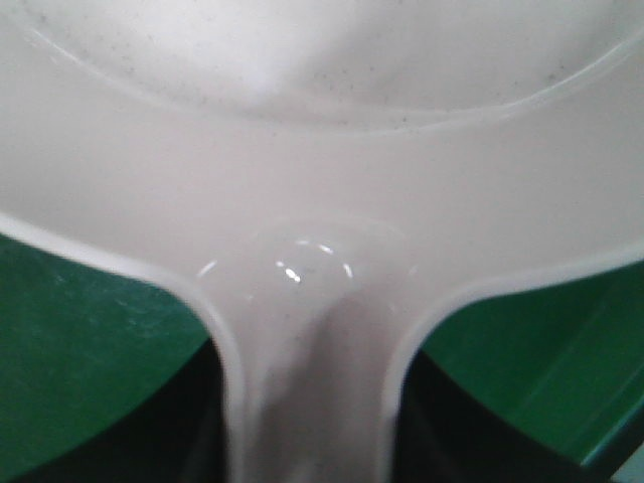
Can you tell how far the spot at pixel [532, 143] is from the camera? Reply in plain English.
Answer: It's about 12.3 centimetres away.
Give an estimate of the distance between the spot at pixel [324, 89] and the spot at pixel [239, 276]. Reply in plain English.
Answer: ~5.4 centimetres
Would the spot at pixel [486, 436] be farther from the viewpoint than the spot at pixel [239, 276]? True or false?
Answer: False.
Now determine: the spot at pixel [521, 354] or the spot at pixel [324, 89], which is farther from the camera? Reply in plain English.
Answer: The spot at pixel [521, 354], by depth.
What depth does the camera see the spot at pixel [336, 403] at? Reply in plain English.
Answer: 9.1 centimetres or so.
